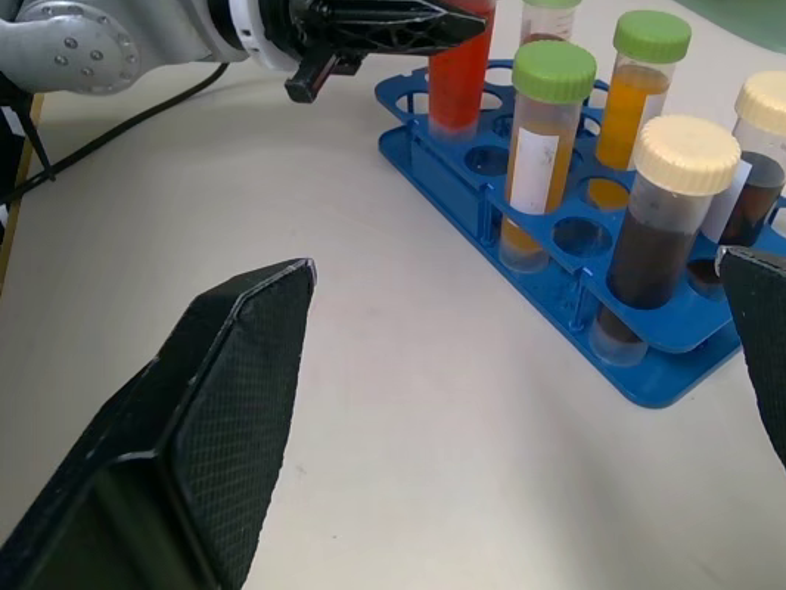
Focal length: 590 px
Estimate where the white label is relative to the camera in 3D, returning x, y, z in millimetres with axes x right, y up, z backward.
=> 31, 35, -258
